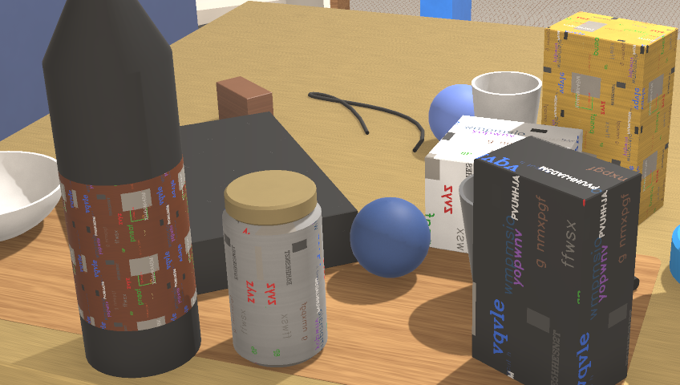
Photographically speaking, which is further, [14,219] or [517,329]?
[14,219]

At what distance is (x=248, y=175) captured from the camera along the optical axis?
0.880 metres

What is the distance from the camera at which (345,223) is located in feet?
3.319

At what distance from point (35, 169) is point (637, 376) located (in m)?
0.607

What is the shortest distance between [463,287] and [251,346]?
200mm

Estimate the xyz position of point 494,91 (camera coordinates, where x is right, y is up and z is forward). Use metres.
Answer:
(0.149, 0.098, 1.163)

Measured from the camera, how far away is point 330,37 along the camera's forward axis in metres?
1.608

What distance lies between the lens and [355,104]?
1369 mm

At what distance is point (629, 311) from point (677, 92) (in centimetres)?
60.1

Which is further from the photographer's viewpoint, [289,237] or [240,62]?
[240,62]

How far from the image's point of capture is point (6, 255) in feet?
3.503

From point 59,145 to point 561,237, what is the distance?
0.343 meters

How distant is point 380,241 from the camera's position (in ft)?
3.168

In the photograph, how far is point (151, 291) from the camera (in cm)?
85.7

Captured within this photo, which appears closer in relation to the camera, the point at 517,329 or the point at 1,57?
the point at 517,329

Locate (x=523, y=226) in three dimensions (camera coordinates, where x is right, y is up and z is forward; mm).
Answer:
(123, -23, 806)

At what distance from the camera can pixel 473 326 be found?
877 mm

